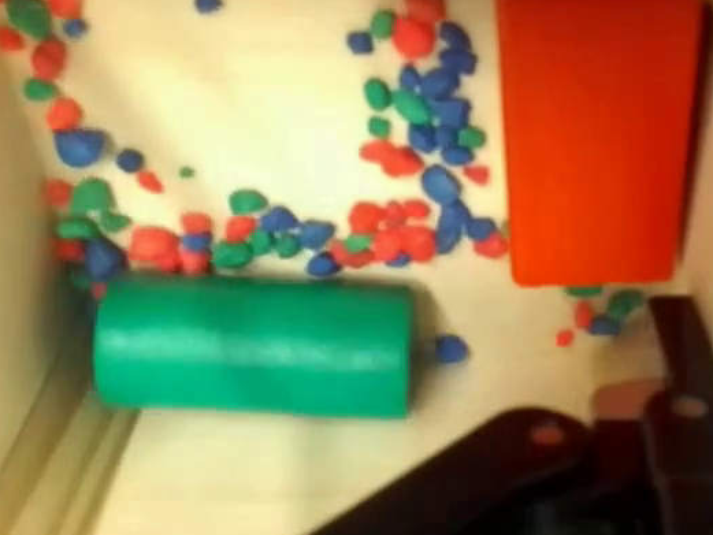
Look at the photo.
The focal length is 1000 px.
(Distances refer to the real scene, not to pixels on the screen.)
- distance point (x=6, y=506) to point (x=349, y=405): 64 mm
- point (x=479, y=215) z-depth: 199 mm
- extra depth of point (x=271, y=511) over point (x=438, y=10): 32 mm
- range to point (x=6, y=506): 196 mm
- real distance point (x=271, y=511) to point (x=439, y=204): 69 mm
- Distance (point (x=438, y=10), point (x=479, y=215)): 44 mm
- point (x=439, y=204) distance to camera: 199 mm
